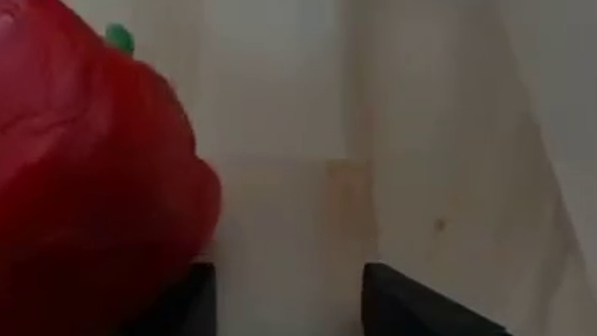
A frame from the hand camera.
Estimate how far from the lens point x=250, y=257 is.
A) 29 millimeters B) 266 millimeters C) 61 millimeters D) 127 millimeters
D
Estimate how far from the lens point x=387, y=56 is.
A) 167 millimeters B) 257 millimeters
A
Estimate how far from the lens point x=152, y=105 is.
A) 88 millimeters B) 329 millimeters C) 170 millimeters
A
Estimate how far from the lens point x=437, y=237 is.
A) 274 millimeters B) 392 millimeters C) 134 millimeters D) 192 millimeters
C
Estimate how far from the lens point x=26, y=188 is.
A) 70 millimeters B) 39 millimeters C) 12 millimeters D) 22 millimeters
A
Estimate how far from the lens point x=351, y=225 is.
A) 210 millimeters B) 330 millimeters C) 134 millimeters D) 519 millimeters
C
